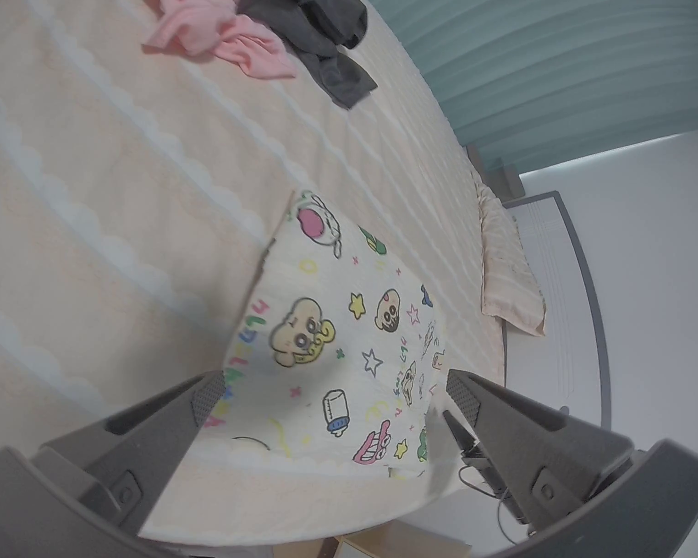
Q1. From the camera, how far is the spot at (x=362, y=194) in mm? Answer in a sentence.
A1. The spot at (x=362, y=194) is at a depth of 289 mm.

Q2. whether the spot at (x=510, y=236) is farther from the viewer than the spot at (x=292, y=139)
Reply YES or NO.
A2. YES.

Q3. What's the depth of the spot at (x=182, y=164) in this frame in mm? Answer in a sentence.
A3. The distance from the camera to the spot at (x=182, y=164) is 132 mm.

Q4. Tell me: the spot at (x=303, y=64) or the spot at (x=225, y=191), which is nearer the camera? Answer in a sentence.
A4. Between the spot at (x=225, y=191) and the spot at (x=303, y=64), the nearer to the camera turns out to be the spot at (x=225, y=191).

